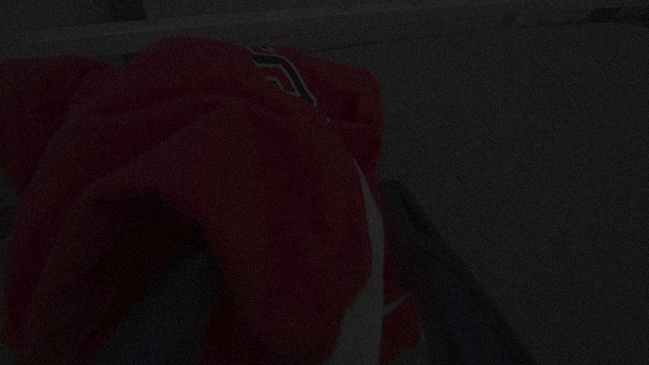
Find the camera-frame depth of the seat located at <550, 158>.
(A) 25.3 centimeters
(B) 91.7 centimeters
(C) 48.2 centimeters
A
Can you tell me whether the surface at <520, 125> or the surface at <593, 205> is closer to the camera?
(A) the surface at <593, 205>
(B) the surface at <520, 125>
A
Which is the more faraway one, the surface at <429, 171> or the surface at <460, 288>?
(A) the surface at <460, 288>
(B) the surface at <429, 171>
B
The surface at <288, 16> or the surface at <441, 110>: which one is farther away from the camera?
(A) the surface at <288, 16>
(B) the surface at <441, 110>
A
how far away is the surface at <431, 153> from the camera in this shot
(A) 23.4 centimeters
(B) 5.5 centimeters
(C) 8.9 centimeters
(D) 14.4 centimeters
A
